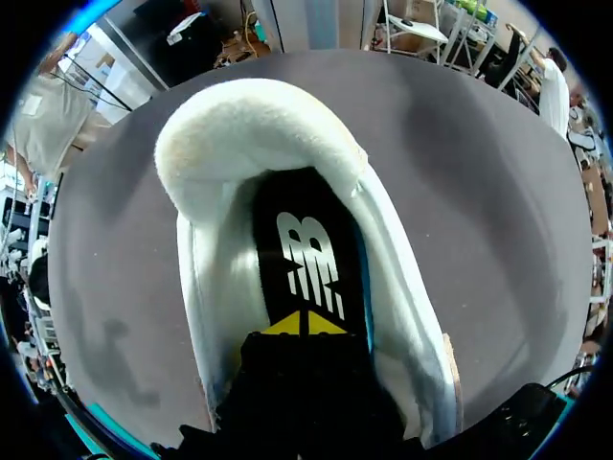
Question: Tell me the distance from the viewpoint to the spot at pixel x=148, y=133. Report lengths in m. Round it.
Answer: 0.19 meters

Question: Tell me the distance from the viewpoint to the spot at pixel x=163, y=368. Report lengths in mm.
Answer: 140 millimeters

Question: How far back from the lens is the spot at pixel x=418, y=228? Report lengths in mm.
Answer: 139 millimeters

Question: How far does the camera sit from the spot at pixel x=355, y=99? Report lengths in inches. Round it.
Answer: 6 inches

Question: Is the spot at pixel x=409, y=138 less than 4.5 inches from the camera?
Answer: No

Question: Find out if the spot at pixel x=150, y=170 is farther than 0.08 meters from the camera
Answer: Yes

